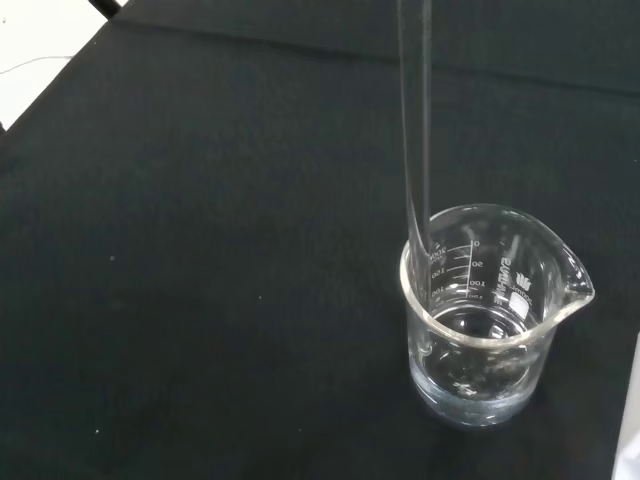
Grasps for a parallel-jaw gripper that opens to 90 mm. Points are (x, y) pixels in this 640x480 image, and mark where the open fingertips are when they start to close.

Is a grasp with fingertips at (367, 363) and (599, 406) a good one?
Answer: No

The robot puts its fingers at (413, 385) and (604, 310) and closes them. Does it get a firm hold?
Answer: Yes

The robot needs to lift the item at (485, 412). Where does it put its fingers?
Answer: [[386, 289], [602, 327]]

